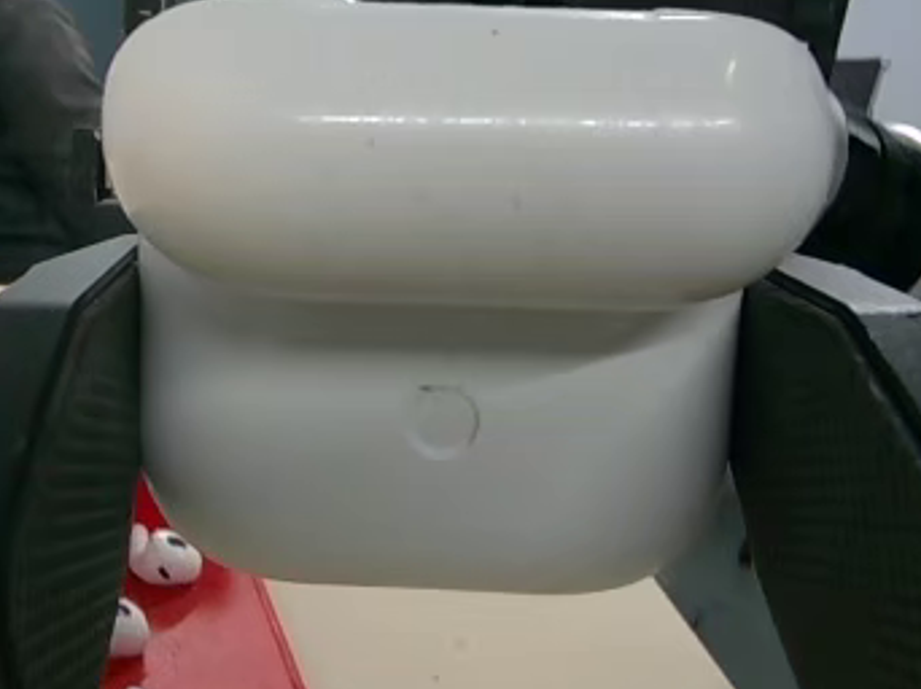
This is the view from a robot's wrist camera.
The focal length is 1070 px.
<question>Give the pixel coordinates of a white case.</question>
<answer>column 461, row 337</answer>
